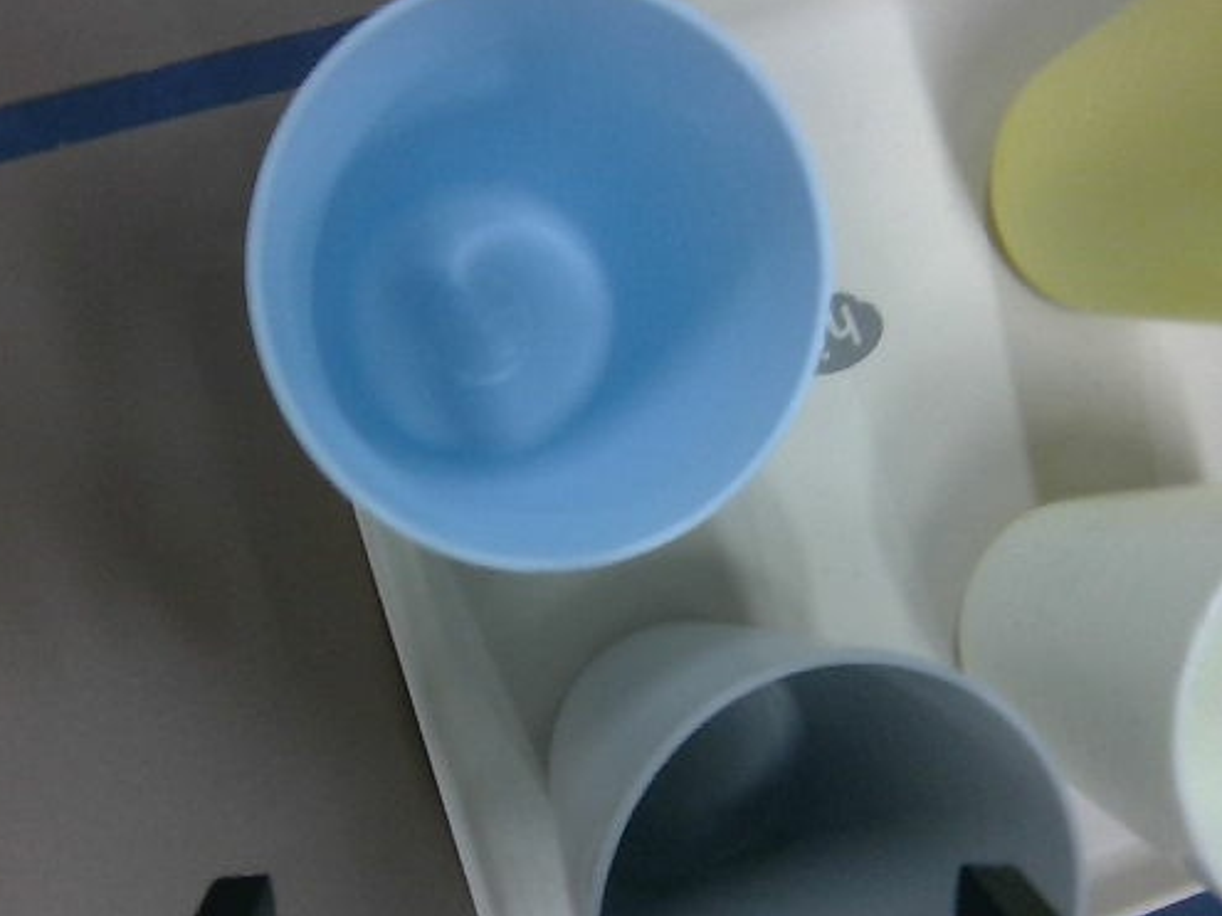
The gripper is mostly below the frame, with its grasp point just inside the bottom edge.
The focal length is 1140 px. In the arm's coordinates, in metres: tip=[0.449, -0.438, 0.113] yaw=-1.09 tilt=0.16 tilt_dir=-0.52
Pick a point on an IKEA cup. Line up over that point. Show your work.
IKEA cup: pixel (539, 267)
Where the gripper would land: (529, 751)
Gap right in the picture ≈ 0.002 m
Gap up in the picture ≈ 0.099 m
Picture right, in the arm's axes = (cos(yaw), sin(yaw)) = (cos(-1.09), sin(-1.09)) = (0.462, -0.887)
Picture up, in the arm's axes = (-sin(yaw), cos(yaw)) = (0.887, 0.462)
Move = gap right × picture right + gap up × picture up = 0.002 × (0.462, -0.887) + 0.099 × (0.887, 0.462) = (0.089, 0.044) m
New position = tip + move = (0.449, -0.438) + (0.089, 0.044) = (0.538, -0.394) m
Distance to move = √(0.089² + 0.044²) = 0.099 m
Lined up to begin with (within 0.02 m)? 0.099 ≥ 0.02, so no
